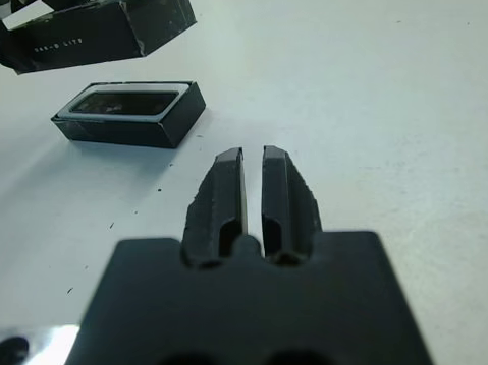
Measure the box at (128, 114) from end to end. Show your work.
Real span ≈ 11.0 cm
Edge pixels: (56, 114), (200, 114)
Span in the image = 200 − 56 = 144 px
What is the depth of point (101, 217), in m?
0.175
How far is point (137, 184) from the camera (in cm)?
18.7
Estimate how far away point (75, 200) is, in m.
0.190
